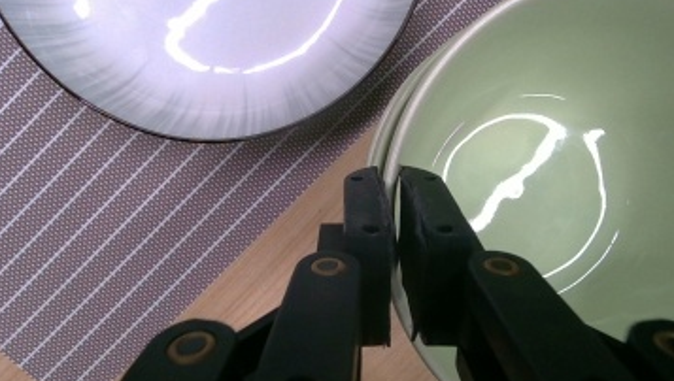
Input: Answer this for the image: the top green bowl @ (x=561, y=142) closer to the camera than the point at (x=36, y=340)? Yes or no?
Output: yes
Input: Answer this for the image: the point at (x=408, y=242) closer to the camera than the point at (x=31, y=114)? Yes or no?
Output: yes
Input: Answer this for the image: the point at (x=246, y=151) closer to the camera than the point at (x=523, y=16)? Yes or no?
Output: no
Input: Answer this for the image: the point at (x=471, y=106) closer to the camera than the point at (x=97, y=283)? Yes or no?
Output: yes
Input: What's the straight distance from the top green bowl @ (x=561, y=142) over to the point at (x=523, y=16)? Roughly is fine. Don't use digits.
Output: eighty-six millimetres
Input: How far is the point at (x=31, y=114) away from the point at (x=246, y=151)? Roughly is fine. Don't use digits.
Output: one hundred two millimetres
